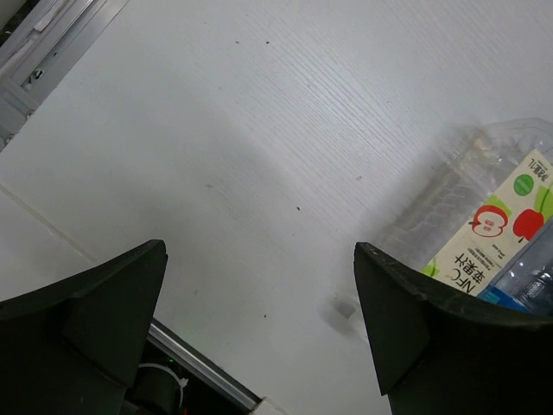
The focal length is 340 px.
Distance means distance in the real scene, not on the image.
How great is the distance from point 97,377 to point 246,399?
0.304m

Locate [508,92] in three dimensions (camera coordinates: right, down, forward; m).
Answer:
(0.235, -0.116, 0.329)

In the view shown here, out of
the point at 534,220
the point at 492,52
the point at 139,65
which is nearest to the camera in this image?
the point at 534,220

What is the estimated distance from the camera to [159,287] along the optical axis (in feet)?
0.475

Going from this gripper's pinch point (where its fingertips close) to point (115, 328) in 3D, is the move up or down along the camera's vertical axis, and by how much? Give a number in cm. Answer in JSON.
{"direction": "down", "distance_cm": 1.9}

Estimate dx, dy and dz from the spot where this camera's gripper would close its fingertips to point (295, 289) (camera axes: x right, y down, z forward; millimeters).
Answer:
(32, 62, 191)

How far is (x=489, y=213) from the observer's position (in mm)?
258

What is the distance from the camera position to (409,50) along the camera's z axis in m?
0.314

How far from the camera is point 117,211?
31.3cm

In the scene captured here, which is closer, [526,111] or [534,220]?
[534,220]

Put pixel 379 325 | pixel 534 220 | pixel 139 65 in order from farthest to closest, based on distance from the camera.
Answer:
pixel 139 65 > pixel 534 220 > pixel 379 325

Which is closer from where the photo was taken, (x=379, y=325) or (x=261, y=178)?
(x=379, y=325)

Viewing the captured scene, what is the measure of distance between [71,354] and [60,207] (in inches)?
10.67

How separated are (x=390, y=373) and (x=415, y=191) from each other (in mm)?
263

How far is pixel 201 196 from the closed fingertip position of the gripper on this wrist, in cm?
18.0

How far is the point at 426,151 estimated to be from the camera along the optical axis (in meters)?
0.331

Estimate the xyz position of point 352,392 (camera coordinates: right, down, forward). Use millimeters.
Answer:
(90, 197, 366)

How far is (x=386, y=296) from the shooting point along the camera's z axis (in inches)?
4.25

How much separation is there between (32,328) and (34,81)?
0.321 metres

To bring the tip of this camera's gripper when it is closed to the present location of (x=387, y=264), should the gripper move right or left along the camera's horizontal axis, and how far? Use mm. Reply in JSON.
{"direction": "right", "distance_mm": 45}

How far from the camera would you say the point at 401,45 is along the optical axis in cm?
31.3

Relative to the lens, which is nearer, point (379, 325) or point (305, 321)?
point (379, 325)

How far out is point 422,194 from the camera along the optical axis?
0.335 m

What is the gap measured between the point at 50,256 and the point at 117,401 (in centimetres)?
25.7

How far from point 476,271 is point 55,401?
283 mm

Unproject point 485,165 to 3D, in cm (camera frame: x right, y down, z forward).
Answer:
(21.6, -4.5, 33.6)

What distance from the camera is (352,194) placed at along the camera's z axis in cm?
33.0
